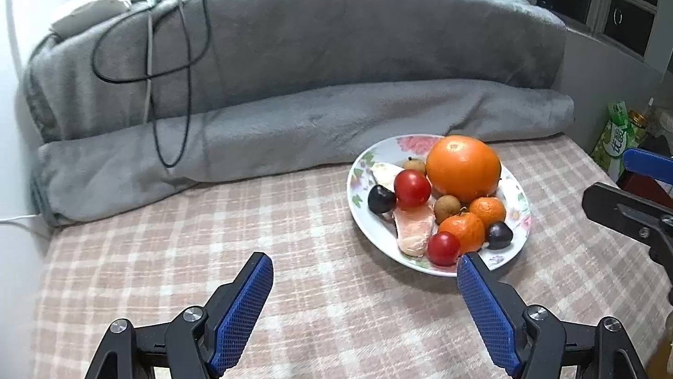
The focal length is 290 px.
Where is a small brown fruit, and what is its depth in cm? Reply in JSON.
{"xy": [446, 207], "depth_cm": 25.2}
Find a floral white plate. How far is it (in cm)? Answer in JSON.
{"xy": [392, 150], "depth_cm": 31.0}
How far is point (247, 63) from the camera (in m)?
0.270
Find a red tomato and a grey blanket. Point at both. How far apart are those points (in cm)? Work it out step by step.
Red tomato: pixel (413, 188), depth ~ 23.1 cm
Grey blanket: pixel (292, 31), depth ~ 26.4 cm
Difference across the image ~ 19.9 cm
Depth difference = 26.4 - 23.1 = 3.3 cm
Distance = sqrt(difference across the image**2 + depth difference**2) = sqrt(19.9**2 + 3.3**2) = 20.2 cm
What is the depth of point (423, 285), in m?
0.224
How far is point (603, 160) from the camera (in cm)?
59.8
